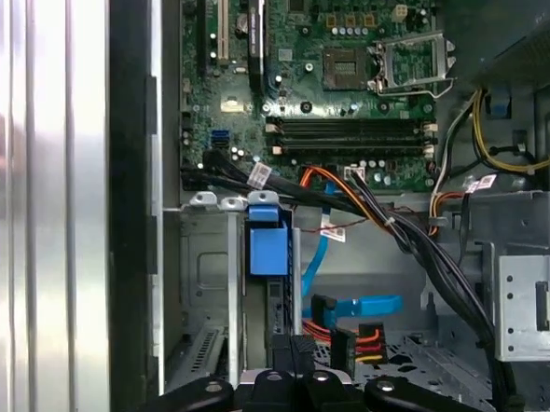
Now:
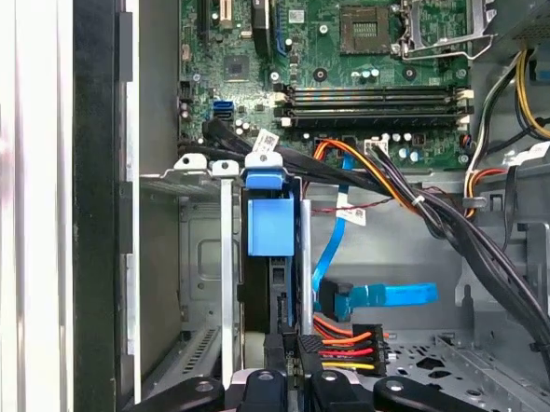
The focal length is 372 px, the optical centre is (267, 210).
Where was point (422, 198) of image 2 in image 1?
[393, 219]
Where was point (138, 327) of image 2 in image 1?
[162, 334]
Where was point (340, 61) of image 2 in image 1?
[324, 96]
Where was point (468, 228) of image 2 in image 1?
[430, 246]
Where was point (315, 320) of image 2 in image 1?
[304, 322]
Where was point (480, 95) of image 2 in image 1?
[444, 125]
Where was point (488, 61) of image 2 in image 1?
[451, 96]
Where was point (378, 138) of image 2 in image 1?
[357, 165]
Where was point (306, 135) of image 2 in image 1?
[293, 161]
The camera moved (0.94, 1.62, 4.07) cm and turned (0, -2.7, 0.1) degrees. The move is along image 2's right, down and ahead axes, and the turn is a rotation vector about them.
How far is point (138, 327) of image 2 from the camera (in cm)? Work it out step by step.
Match in image 1: (162, 334)
Lens distortion: small
Without the rotation = (162, 334) rotated by (0, 2.7, -0.1) degrees = (181, 333)
Parallax in x = 181 - 138 = 43 px
Pixels from centre = 181 - 267 = -86 px
Depth = (focal length · move right - pixels from centre · move ahead) / parallax = (372 · 0.94 - (-86) · 4.07) / 43 = (349.68 - (-350.02)) / 43 = 699.7 / 43 = 16.3 cm
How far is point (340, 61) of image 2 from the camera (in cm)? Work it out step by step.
Match in image 1: (324, 96)
Lens distortion: small
Without the rotation = (324, 96) rotated by (0, 2.7, -0.1) degrees = (342, 95)
Parallax in y = 95 - 61 = 34 px
Pixels from centre = 95 - 210 = -115 px
Depth = (focal length · move down - pixels from centre · move ahead) / parallax = (372 · 1.62 - (-115) · 4.07) / 34 = (602.64 - (-468.05)) / 34 = 1070.69 / 34 = 31.5 cm
